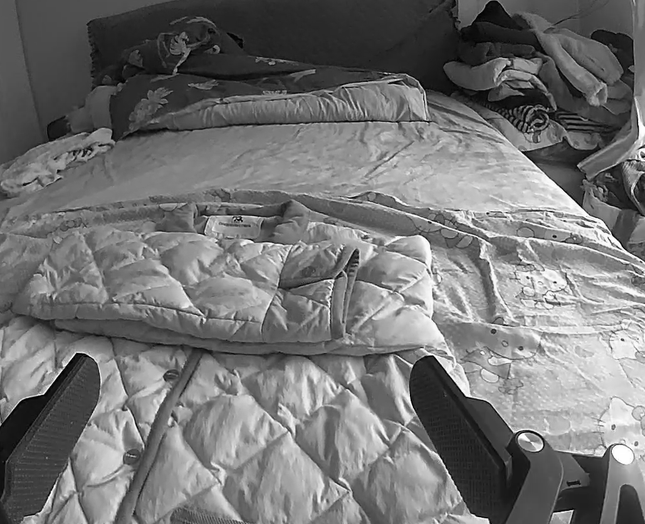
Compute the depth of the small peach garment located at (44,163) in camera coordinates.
From the viewpoint of this photo, the small peach garment located at (44,163) is 1.00 m away.
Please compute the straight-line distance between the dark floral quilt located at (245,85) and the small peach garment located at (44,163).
The distance from the dark floral quilt located at (245,85) to the small peach garment located at (44,163) is 0.77 m.
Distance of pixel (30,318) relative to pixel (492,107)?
The direct distance between pixel (492,107) and pixel (30,318) works out to 1.77 m.
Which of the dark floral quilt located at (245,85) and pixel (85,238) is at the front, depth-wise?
Checking the dark floral quilt located at (245,85) against pixel (85,238), the one with less depth is pixel (85,238).
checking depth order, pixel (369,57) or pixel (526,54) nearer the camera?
Comparing pixel (369,57) with pixel (526,54), the nearer to the camera is pixel (526,54).
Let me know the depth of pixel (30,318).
The image puts pixel (30,318) at a depth of 0.38 m.
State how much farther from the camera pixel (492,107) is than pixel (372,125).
With pixel (372,125) set to zero depth, pixel (492,107) sits at 0.27 m.
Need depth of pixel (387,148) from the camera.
From the viewpoint of this photo, pixel (387,148) is 1.01 m away.
